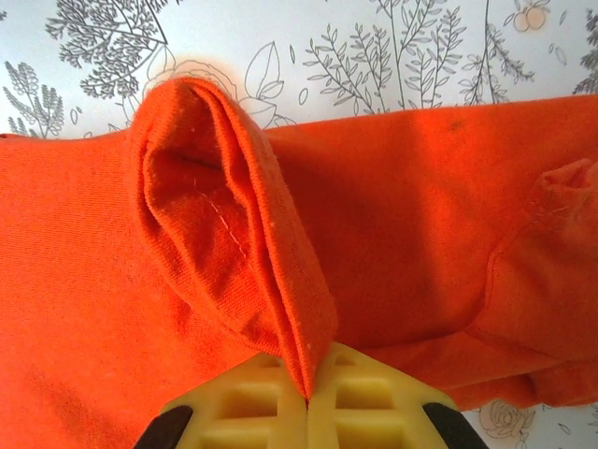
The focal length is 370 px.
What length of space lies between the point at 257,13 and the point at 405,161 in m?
0.091

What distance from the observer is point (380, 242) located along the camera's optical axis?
0.151 metres

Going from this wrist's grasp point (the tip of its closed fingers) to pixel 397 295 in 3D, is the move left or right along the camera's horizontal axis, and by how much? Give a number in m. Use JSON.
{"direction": "right", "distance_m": 0.039}

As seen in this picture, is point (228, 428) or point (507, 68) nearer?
point (228, 428)

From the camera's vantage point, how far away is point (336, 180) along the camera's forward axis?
5.73 inches

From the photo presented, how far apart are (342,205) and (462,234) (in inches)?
2.17

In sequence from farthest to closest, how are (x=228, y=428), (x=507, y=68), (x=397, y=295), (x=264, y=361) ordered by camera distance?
(x=507, y=68) → (x=397, y=295) → (x=264, y=361) → (x=228, y=428)

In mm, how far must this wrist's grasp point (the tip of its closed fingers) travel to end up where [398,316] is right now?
70

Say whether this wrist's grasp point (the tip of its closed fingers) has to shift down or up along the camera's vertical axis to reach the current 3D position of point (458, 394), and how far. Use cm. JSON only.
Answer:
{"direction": "down", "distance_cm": 3.8}

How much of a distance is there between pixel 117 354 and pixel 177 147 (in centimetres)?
8.2

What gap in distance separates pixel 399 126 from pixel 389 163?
17 mm

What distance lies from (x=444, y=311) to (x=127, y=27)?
0.181m

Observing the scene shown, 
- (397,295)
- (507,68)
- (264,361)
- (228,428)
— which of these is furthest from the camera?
(507,68)

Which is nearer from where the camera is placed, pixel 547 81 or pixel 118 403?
pixel 118 403

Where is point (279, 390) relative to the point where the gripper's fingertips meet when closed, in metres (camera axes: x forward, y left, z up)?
(-0.024, 0.005, 0.004)

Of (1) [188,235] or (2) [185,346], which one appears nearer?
(1) [188,235]

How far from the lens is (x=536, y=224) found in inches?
5.86

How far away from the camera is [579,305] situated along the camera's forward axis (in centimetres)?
15.4

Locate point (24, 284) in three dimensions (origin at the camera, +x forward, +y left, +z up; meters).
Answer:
(0.112, 0.086, -0.019)

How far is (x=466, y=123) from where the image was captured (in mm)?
160

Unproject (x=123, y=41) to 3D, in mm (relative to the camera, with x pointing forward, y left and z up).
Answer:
(152, 75, 77)

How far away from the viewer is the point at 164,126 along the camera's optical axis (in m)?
0.062

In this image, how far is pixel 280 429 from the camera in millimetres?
57

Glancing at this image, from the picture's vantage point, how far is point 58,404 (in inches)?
4.80

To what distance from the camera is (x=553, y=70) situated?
0.174 metres

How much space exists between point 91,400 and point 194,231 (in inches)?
3.65

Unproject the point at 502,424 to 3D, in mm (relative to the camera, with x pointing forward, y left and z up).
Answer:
(180, -100, -100)
